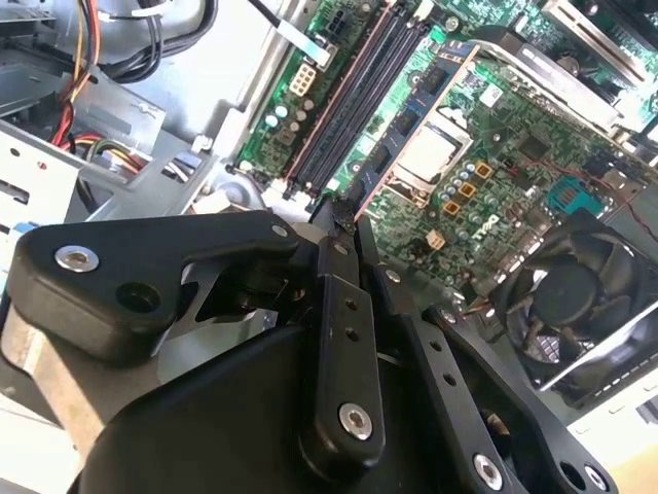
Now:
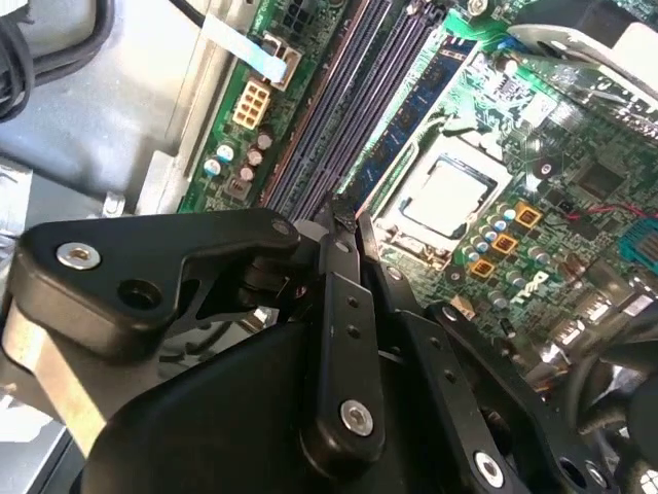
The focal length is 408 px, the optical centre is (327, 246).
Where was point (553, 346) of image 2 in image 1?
[502, 274]
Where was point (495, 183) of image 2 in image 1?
[460, 145]
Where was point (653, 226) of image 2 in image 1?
[569, 183]
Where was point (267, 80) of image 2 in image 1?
[315, 64]
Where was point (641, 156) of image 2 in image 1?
[560, 133]
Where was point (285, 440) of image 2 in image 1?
on the gripper
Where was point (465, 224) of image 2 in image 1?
[439, 174]
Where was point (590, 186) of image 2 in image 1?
[527, 152]
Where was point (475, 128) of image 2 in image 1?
[449, 105]
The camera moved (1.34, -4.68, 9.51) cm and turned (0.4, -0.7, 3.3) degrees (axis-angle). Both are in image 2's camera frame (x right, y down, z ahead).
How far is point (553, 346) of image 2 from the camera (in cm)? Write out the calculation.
Match in image 1: (502, 274)
Lens distortion: small
With the camera's turn undone = (502, 274) rotated by (-0.4, 0.7, -3.3) degrees = (509, 267)
Parallax in y = 267 − 346 = -79 px
Pixels from centre = 267 − 246 = 21 px
Depth = (focal length × move down − pixels from centre × move ahead) ÷ parallax = (408 × (-4.68) − 21 × 9.51) ÷ (-79) = (-1909.44 − 199.71) ÷ (-79) = -2109.15 ÷ (-79) = 26.7 cm
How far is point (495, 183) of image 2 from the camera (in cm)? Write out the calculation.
Match in image 1: (460, 145)
Lens distortion: small
With the camera's turn undone = (460, 145) rotated by (-0.4, 0.7, -3.3) degrees = (459, 140)
Parallax in y = 140 − 183 = -43 px
Pixels from centre = 140 − 246 = -106 px
Depth = (focal length × move down − pixels from centre × move ahead) ÷ parallax = (408 × (-4.68) − (-106) × 9.51) ÷ (-43) = (-1909.44 − (-1008.06)) ÷ (-43) = -901.38 ÷ (-43) = 21.0 cm
